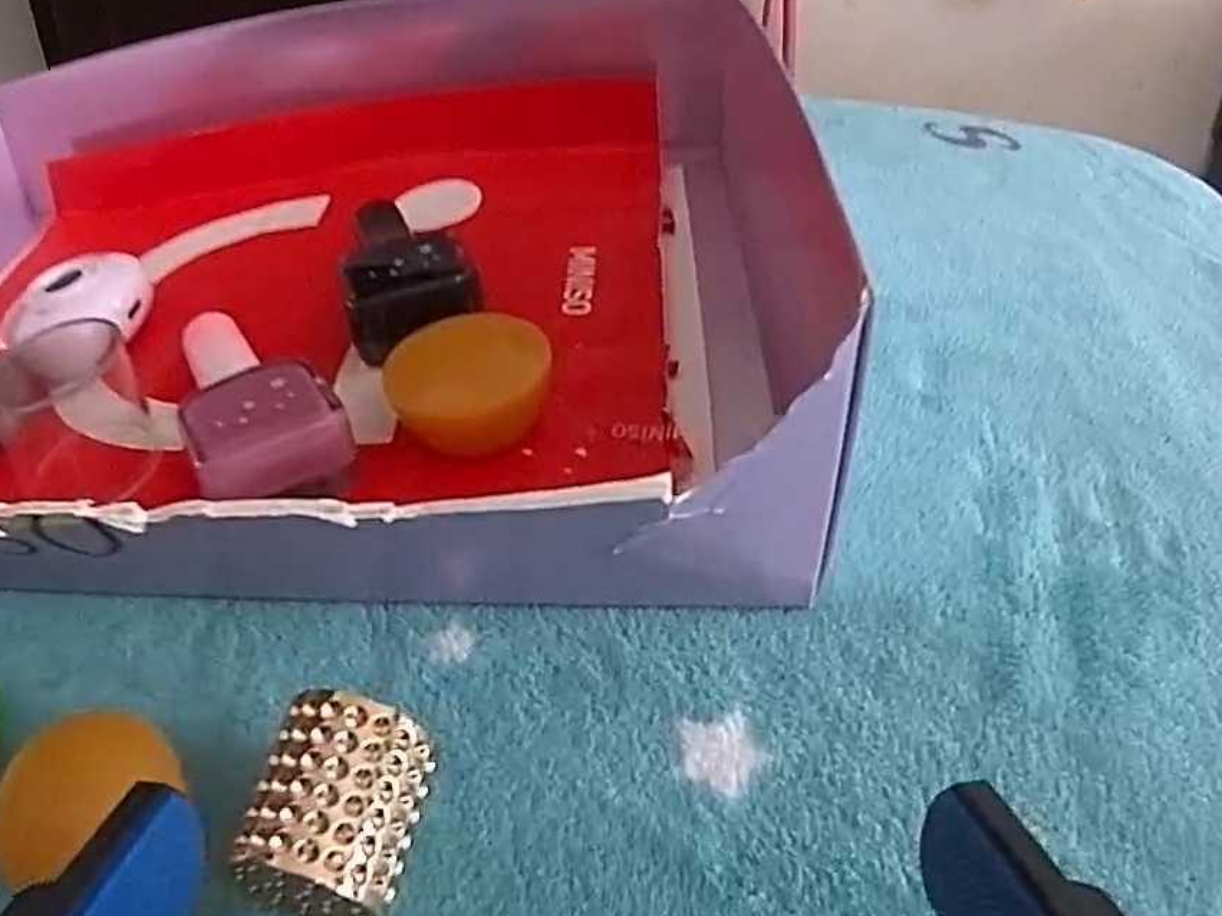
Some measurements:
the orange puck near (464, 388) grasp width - 0.035 m
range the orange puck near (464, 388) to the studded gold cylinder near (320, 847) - 0.101 m
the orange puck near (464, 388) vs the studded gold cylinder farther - the orange puck
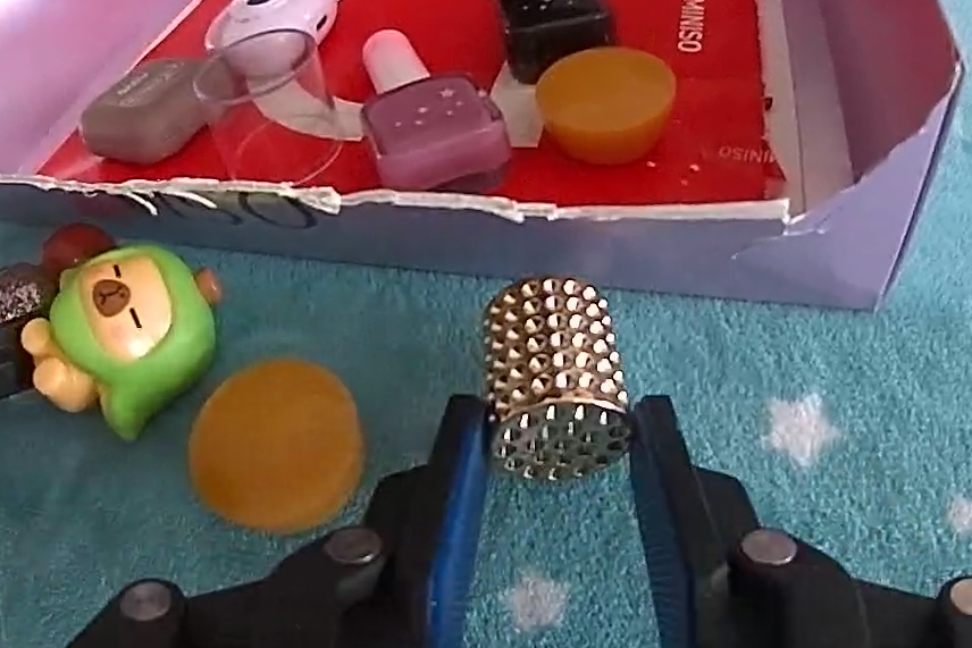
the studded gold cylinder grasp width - 0.023 m
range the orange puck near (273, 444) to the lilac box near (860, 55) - 0.173 m
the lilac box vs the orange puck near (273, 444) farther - the lilac box
